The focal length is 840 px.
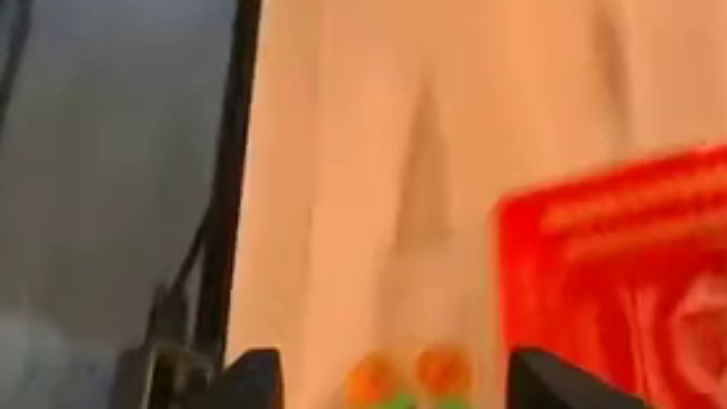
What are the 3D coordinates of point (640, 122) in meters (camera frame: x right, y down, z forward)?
(0.128, -0.038, 0.397)

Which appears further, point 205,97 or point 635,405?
point 205,97

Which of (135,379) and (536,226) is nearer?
(536,226)

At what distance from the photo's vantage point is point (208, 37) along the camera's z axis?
588 mm

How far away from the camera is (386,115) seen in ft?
1.555

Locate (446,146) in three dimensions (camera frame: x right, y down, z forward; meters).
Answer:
(0.043, -0.030, 0.444)

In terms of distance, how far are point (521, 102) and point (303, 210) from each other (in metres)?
0.133

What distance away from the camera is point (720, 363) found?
0.330m

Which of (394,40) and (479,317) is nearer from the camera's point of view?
(479,317)

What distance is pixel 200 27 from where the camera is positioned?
1.966ft

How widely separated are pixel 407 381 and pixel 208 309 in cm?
13.7

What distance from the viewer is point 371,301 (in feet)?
1.392

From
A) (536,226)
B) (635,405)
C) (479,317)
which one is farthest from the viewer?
(479,317)

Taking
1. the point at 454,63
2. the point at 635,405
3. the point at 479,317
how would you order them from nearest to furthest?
the point at 635,405 < the point at 479,317 < the point at 454,63

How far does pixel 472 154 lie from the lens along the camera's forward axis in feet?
1.426

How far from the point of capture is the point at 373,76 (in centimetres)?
49.3

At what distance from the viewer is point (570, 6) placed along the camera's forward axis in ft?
1.468

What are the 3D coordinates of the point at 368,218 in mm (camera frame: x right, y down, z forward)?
(2, 8, 448)

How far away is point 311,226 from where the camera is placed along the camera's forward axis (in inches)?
18.29

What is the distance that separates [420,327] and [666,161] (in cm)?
13.9

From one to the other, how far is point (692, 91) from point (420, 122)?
0.138m

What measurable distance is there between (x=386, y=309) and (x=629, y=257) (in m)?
0.120

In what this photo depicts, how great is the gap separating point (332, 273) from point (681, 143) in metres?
0.181
